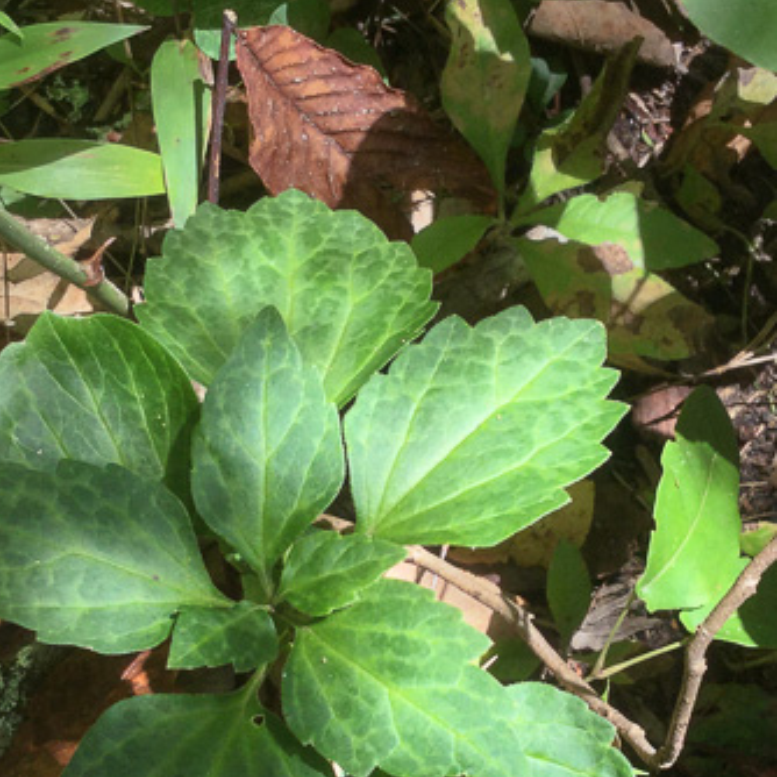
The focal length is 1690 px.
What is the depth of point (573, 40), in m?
0.554
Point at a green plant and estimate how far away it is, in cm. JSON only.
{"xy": [305, 603], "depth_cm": 38.5}
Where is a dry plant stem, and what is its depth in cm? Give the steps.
Position in the image: (536, 645)
Edges: (410, 547), (654, 754)
Apparent size = √((654 - 410)² + (754 - 547)²) = 320 px
Real size ≈ 8.8 cm
Distance from the camera = focal length × real size / apparent size = 1690 × 8.8 / 320 = 46.5 cm
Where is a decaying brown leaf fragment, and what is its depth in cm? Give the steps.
Position in the image: (345, 131)
Edges: (238, 63), (492, 208)
Apparent size = √((492 - 238)² + (208 - 63)²) = 292 px
Real size ≈ 8.8 cm
Distance from the camera = focal length × real size / apparent size = 1690 × 8.8 / 292 = 50.9 cm
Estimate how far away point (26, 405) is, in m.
0.403
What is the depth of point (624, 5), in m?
0.562
